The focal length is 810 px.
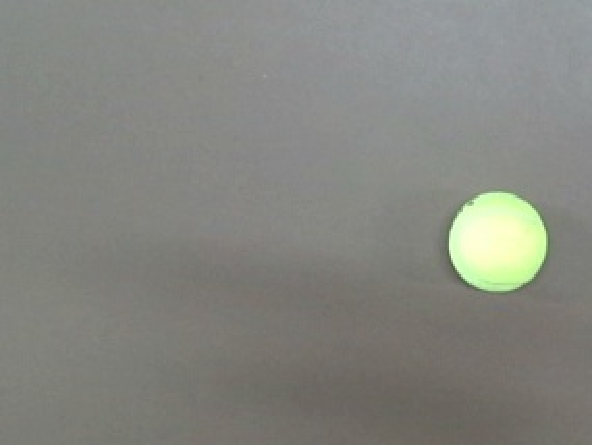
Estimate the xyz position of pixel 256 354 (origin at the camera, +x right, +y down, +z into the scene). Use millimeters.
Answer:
(-27, 96, 600)

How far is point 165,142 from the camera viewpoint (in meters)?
0.591

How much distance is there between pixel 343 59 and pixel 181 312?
218 millimetres

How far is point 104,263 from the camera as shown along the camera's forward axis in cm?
61.2

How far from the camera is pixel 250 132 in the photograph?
57.8cm

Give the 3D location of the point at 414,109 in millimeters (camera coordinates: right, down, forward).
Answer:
(83, -79, 554)

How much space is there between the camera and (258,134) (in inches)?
22.72

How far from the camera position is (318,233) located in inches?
22.80

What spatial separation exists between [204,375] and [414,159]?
0.222 m

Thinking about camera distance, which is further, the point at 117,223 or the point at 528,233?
the point at 117,223

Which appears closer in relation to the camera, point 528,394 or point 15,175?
point 528,394

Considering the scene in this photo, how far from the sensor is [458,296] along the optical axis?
1.859 ft

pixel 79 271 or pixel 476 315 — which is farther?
pixel 79 271

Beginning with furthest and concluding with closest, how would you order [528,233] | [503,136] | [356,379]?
[356,379] > [503,136] > [528,233]

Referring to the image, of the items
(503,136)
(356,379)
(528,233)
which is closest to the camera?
(528,233)

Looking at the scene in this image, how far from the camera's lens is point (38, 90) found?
60.3 centimetres

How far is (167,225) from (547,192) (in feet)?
0.894

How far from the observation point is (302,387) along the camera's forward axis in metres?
0.597

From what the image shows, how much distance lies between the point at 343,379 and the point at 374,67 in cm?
22.5

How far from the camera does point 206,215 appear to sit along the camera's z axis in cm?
59.3

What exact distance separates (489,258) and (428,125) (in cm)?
10.4

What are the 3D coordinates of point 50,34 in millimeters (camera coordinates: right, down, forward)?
(-173, -134, 595)

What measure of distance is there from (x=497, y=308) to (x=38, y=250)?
0.337m
